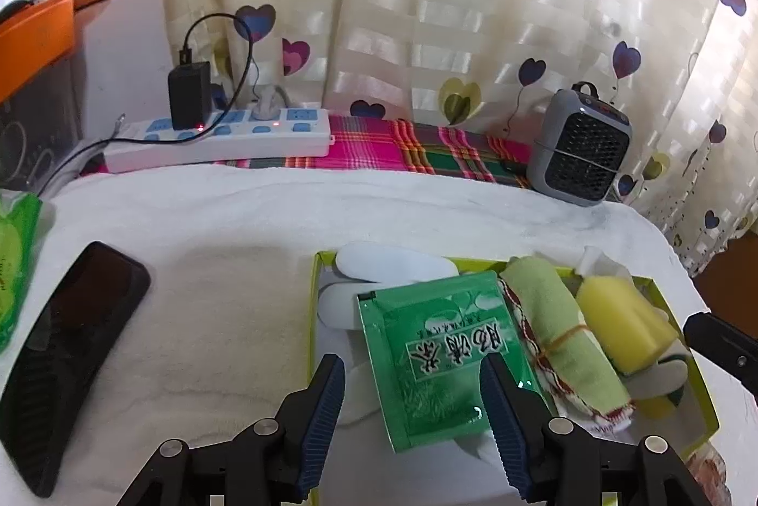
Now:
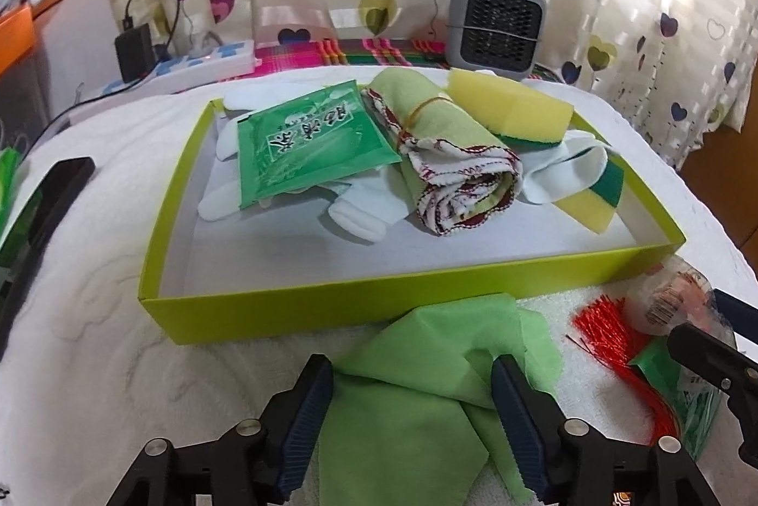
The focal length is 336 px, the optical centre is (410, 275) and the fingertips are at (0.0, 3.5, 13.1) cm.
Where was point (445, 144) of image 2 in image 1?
[598, 415]
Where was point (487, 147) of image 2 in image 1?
[621, 409]
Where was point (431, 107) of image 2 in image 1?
[575, 341]
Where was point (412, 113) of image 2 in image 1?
[555, 340]
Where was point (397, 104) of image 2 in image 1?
[538, 320]
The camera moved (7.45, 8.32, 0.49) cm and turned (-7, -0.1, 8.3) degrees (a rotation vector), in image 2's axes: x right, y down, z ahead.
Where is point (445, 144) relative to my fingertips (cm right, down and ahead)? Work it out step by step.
In image 1: (598, 415)
Lens distortion: too large to triangulate
Estimated depth ≈ 11.9 cm
Right of the camera ≈ 1.3 cm
Down from the camera ≈ -4.9 cm
From the fingertips = (right, down, depth) - fingertips = (1.3, -4.9, 11.9) - (0.0, 3.5, 13.1) = (1.3, -8.4, -1.2) cm
Would the fingertips close on that exact spot? no
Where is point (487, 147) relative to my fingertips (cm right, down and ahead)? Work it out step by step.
In image 1: (621, 409)
Lens distortion: too large to triangulate
Estimated depth ≈ 12.4 cm
Right of the camera ≈ 3.0 cm
Down from the camera ≈ -5.1 cm
From the fingertips = (right, down, depth) - fingertips = (3.0, -5.1, 12.4) - (0.0, 3.5, 13.1) = (3.0, -8.6, -0.7) cm
Would the fingertips close on that exact spot? no
